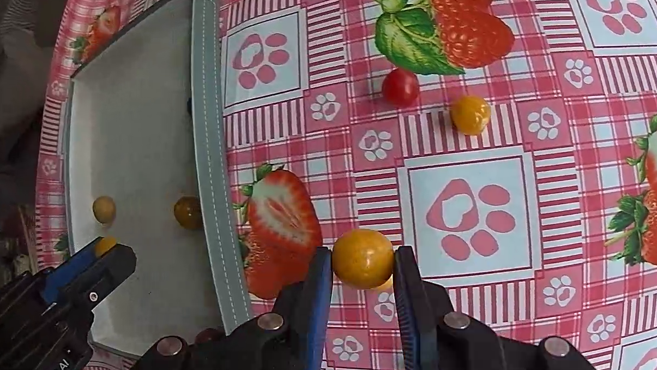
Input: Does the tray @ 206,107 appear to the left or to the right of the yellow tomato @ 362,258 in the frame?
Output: left
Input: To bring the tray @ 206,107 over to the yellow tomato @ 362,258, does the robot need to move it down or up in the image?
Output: down
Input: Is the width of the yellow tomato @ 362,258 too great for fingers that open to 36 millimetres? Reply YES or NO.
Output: NO.
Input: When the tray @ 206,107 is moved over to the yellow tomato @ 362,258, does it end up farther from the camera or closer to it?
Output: closer
